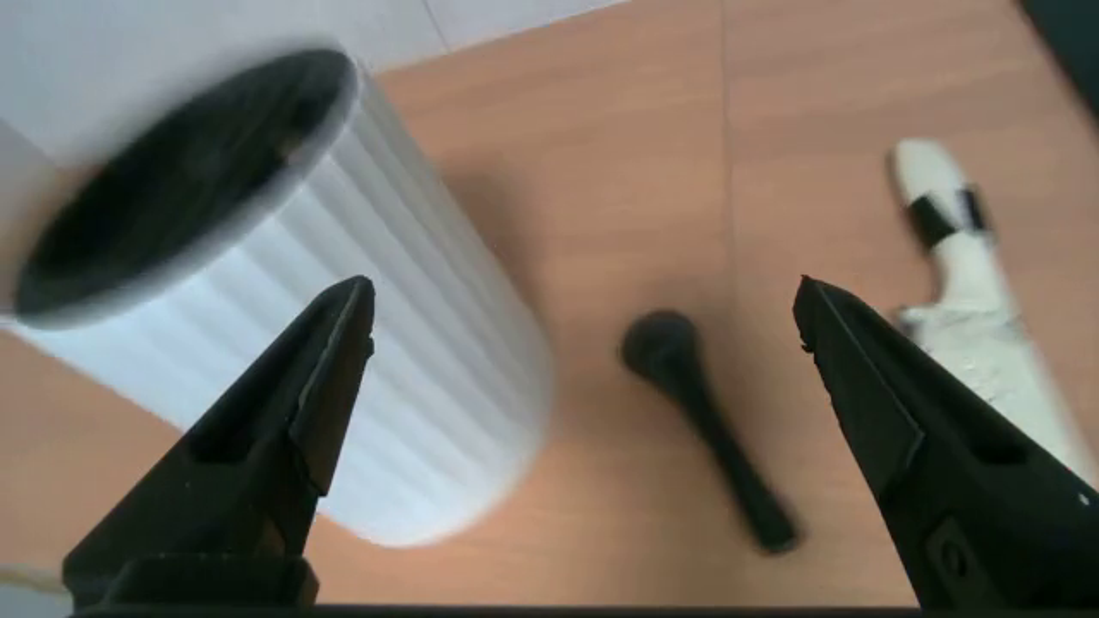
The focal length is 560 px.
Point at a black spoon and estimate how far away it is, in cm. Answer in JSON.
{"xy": [708, 428], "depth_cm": 27.0}
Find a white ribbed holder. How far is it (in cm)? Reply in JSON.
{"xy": [258, 301], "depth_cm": 17.7}
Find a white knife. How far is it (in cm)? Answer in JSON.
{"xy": [971, 301], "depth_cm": 27.2}
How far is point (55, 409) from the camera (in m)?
0.512
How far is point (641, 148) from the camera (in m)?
0.444
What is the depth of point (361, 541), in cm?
31.4
